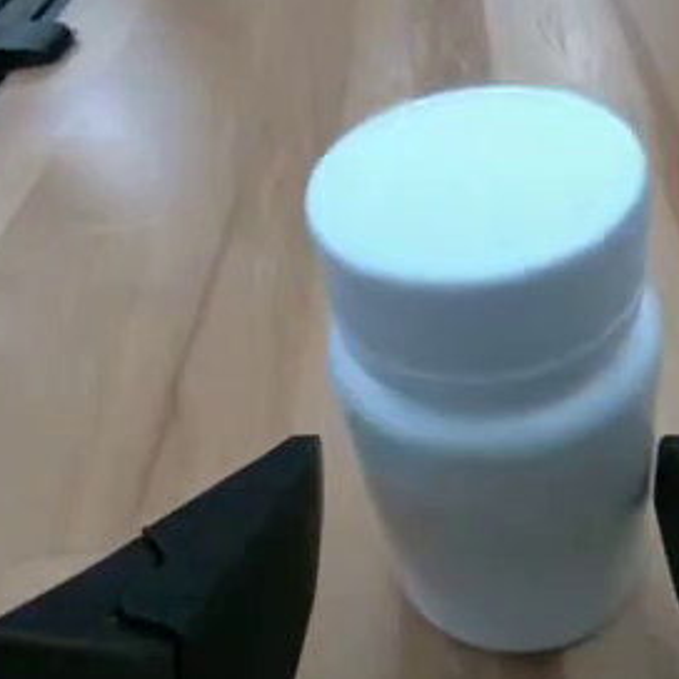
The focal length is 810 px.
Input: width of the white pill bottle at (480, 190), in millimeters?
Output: about 37mm
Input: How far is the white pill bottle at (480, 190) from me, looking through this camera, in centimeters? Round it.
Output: about 8cm
